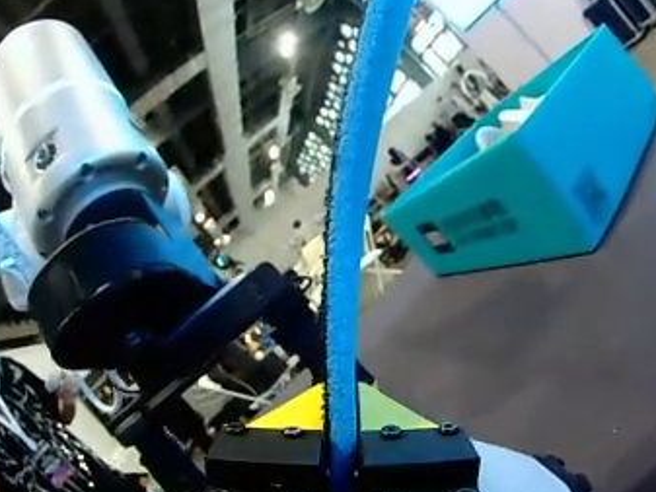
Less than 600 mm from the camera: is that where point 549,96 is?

yes

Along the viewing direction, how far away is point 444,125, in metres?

It's 6.472 m away.

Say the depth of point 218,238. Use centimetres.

Looks like 721.2 cm.

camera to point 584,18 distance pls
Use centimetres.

Roughly 387.9 cm.

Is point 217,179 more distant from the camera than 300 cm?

yes

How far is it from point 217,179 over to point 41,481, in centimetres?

Roughly 714.3 cm in a straight line.

